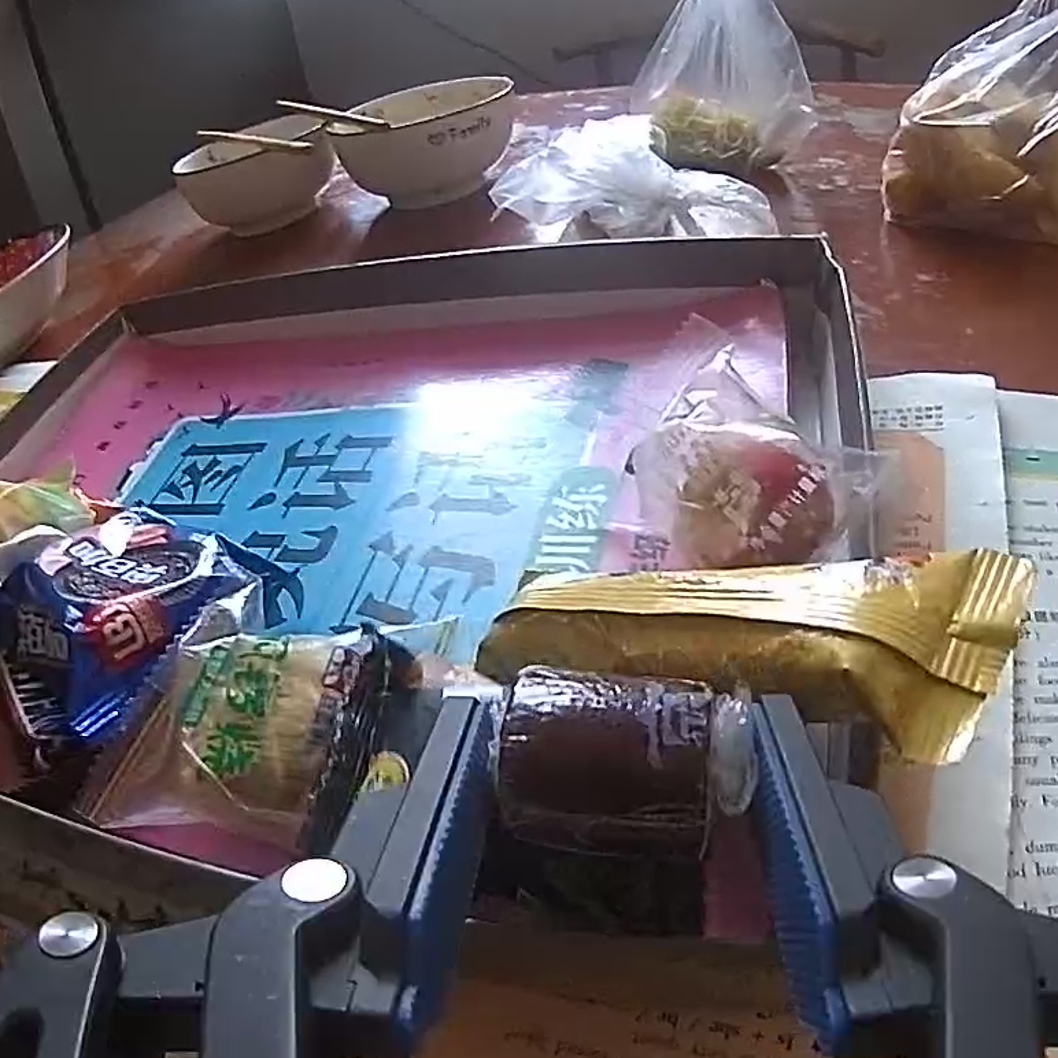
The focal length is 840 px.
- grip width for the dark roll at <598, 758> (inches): 1.1
